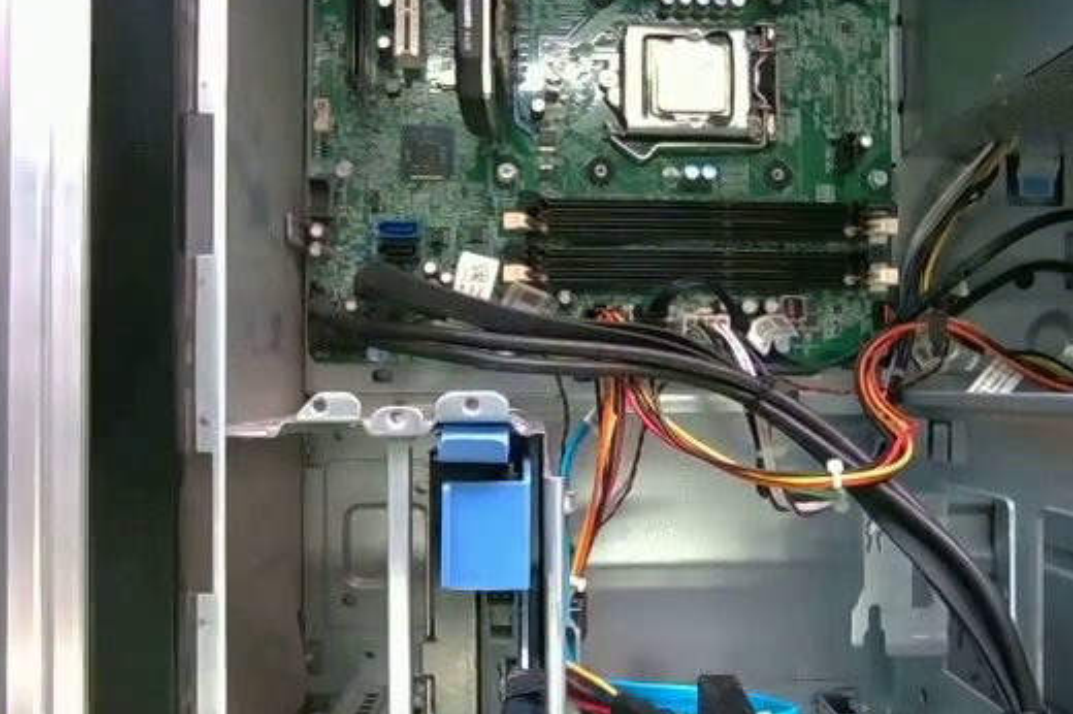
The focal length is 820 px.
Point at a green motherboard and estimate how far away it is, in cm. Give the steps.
Position in the image: (640, 114)
Edges: (312, 118), (890, 118)
Size in pixels = 890 - 312 = 578 px
Actual size ≈ 24.3 cm
Distance from the camera = focal length * actual size / size in pixels = 820 * 24.3 / 578 = 34.5 cm
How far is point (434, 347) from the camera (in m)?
0.269
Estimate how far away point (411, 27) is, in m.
0.325
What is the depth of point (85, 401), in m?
0.175
